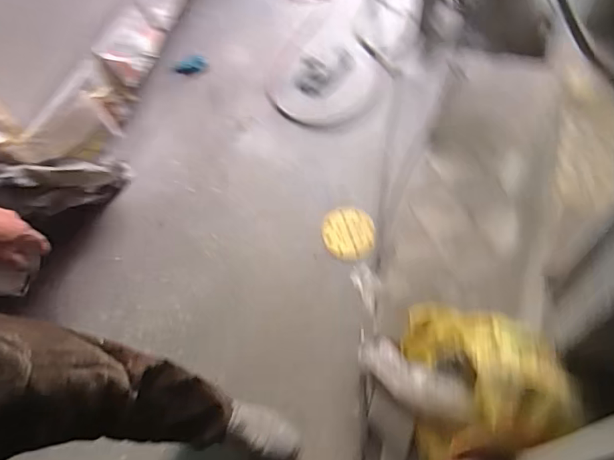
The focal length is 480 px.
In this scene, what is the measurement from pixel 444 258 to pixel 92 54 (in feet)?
3.635

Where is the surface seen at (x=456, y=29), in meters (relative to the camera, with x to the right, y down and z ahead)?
(0.507, -0.679, 1.598)

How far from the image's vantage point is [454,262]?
3.309 ft

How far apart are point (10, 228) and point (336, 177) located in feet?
2.966

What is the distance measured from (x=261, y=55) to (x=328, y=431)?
120.9cm

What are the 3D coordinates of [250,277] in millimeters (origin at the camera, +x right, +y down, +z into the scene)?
(-146, 128, 1304)

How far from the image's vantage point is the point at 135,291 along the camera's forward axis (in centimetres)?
129.5

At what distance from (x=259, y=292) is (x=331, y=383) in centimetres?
31.3

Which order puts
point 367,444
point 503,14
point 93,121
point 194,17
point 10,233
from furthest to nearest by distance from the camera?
1. point 194,17
2. point 503,14
3. point 93,121
4. point 367,444
5. point 10,233

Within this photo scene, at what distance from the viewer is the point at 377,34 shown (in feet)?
5.221

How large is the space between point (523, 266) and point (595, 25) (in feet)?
2.173

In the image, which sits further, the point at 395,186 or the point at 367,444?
the point at 395,186

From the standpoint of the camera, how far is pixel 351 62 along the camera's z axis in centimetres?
157.9

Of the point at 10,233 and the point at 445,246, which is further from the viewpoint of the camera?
the point at 445,246

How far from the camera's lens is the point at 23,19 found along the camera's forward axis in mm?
1297

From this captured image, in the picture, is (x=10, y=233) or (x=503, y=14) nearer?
(x=10, y=233)

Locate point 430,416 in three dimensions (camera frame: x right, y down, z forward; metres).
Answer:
(0.214, 0.323, 0.815)

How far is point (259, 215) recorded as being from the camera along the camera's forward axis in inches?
54.51

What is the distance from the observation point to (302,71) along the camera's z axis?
5.181ft

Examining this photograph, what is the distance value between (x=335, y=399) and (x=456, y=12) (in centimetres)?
127.8

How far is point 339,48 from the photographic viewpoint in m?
1.602

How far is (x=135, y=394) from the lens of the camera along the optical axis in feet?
2.644

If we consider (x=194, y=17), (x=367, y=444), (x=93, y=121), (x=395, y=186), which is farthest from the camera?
(x=194, y=17)
